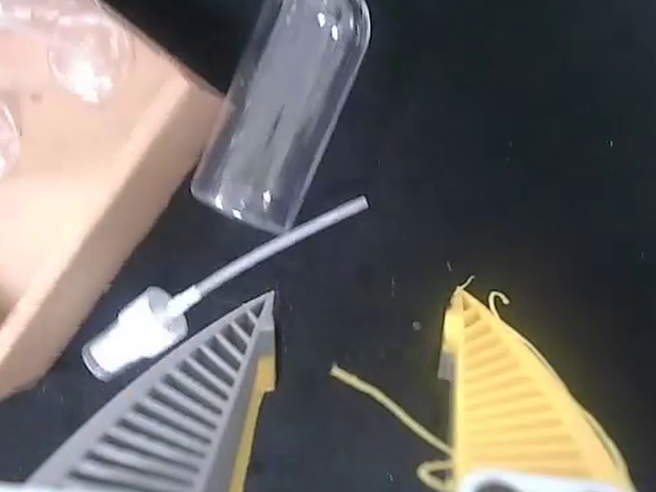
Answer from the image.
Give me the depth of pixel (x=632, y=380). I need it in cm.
25
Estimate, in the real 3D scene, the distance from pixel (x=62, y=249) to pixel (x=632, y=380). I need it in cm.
23
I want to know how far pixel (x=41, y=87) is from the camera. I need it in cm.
28
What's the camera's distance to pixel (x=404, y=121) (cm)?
25
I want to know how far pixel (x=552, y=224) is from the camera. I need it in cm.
25
